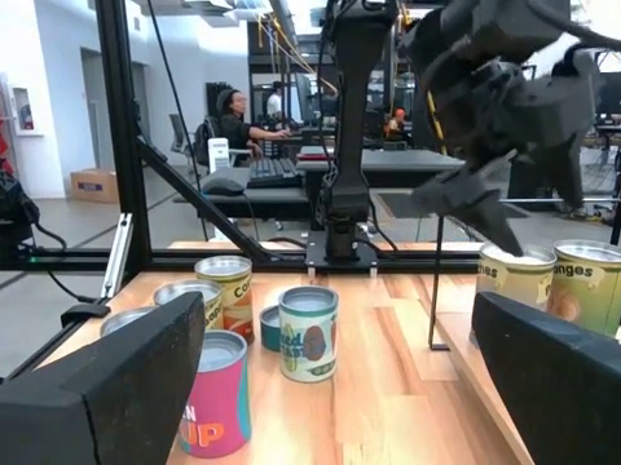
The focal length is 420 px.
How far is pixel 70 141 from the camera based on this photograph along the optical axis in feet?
16.051

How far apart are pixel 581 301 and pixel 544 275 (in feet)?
0.172

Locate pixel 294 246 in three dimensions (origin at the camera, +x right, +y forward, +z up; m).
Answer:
(-0.033, 0.845, -0.027)

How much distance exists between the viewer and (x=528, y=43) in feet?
0.885

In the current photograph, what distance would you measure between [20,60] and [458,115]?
557.6 centimetres

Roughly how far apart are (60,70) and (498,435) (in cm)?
568.0

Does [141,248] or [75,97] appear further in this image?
[75,97]

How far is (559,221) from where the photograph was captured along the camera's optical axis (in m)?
3.704

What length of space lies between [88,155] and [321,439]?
18.726 ft

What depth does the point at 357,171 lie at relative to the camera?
0.679 meters

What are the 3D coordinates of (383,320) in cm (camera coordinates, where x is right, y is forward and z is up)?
(9.8, 56.7, -12.0)

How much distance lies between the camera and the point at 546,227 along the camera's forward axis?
11.497ft

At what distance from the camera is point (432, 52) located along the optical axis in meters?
0.344

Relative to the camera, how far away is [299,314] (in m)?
0.416

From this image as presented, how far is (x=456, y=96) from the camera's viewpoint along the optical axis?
0.343 meters

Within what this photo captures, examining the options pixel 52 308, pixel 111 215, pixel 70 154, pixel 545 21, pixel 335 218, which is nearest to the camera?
pixel 545 21

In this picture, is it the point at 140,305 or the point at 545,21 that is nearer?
the point at 545,21

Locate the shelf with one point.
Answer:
(480,376)
